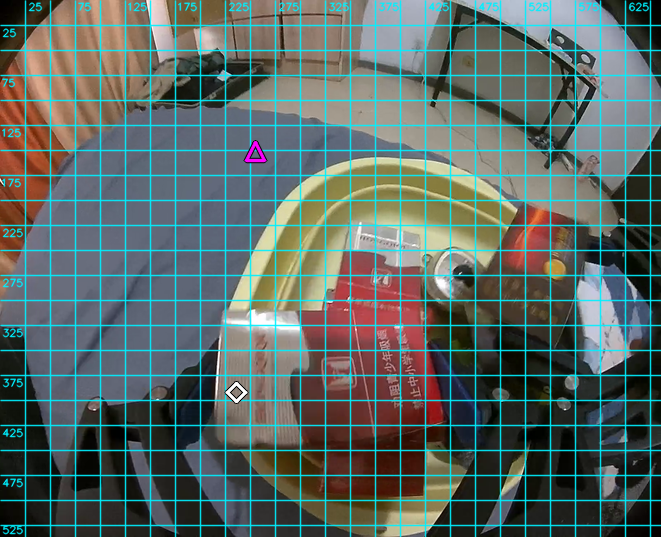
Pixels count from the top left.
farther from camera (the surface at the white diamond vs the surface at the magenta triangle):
The surface at the magenta triangle.
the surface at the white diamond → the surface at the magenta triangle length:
8.9 inches.
